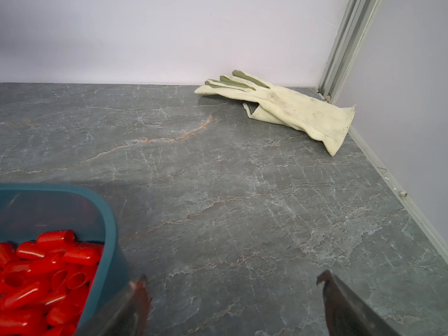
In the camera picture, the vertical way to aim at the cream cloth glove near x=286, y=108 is up.
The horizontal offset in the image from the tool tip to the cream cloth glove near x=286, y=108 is 7.8 centimeters to the right.
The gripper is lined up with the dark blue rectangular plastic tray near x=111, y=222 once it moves 7.8 centimeters to the left and 0.7 centimeters up.
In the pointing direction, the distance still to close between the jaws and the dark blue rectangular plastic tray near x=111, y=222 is 3.6 centimeters.
